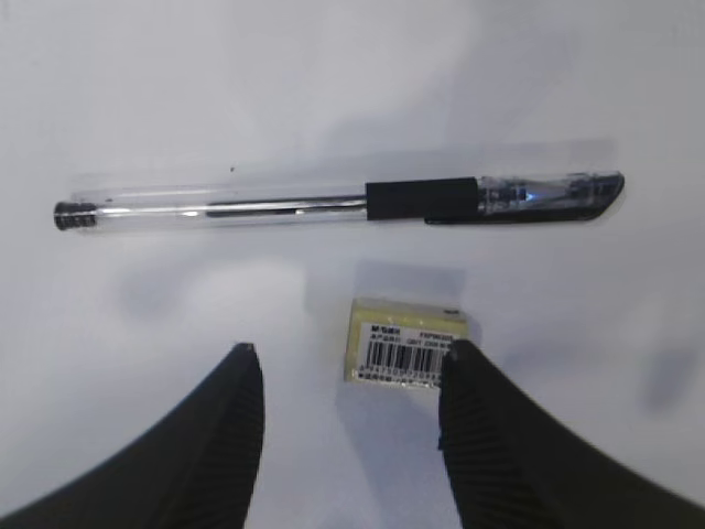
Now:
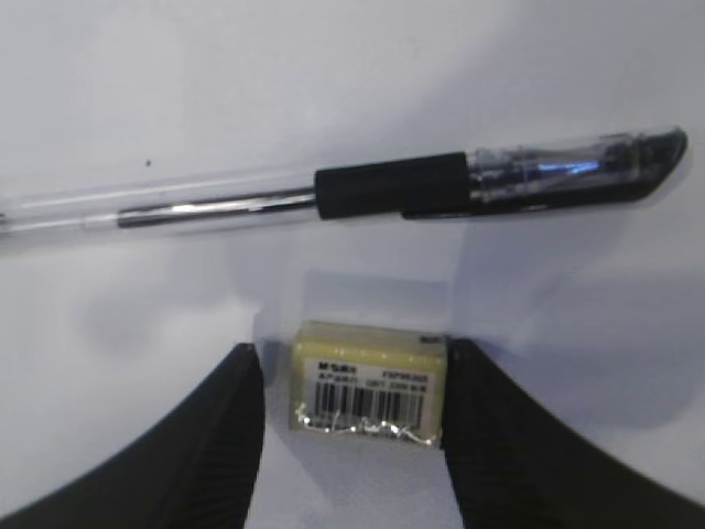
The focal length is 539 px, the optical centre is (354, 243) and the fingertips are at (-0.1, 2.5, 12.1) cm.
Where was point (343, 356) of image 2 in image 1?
[390, 321]
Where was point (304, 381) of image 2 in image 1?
[359, 341]
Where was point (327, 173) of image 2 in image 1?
[374, 185]
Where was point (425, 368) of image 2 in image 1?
[451, 331]
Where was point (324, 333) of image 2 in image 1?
[372, 305]
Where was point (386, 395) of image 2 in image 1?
[421, 351]
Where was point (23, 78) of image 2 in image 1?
[139, 91]
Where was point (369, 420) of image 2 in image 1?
[407, 371]
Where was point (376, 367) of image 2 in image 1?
[415, 329]
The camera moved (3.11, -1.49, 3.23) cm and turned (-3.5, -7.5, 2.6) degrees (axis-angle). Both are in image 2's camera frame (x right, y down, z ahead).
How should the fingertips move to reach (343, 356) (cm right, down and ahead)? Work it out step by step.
In image 1: (390, 321)
Lens distortion: small
With the camera's turn undone = (390, 321) rotated by (3.5, 7.5, -2.6) degrees = (464, 285)
Parallax in x = 464 - 343 = 121 px
Pixels from centre = 464 - 354 = 110 px
Depth = (focal length * move right - pixels from centre * move ahead) / parallax = (539 * 3.11 - 110 * 3.23) / 121 = (1676.29 - 355.3) / 121 = 1320.99 / 121 = 10.9 cm
Right of the camera = (x - centre x) * depth / focal length = (343 - 354) * 10.9 / 539 = -0.2 cm
Down from the camera = (y - centre y) * depth / focal length = (356 - 243) * 10.9 / 539 = 2.3 cm
Offset = (right, down, depth) - fingertips = (-0.2, 2.3, 10.9) - (-0.1, 2.5, 12.1) = (-0.1, -0.2, -1.2) cm
If I closed now, would that point be between the fingertips? yes
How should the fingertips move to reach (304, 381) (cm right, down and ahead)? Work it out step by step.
In image 1: (359, 341)
Lens distortion: small
With the camera's turn undone = (359, 341) rotated by (3.5, 7.5, -2.6) degrees = (433, 306)
Parallax in x = 433 - 304 = 129 px
Pixels from centre = 433 - 354 = 79 px
Depth = (focal length * move right - pixels from centre * move ahead) / parallax = (539 * 3.11 - 79 * 3.23) / 129 = (1676.29 - 255.17) / 129 = 1421.12 / 129 = 11.0 cm
Right of the camera = (x - centre x) * depth / focal length = (304 - 354) * 11.0 / 539 = -1.0 cm
Down from the camera = (y - centre y) * depth / focal length = (381 - 243) * 11.0 / 539 = 2.8 cm
Offset = (right, down, depth) - fingertips = (-1.0, 2.8, 11.0) - (-0.1, 2.5, 12.1) = (-0.9, 0.3, -1.1) cm
If I closed now, would that point be between the fingertips? yes
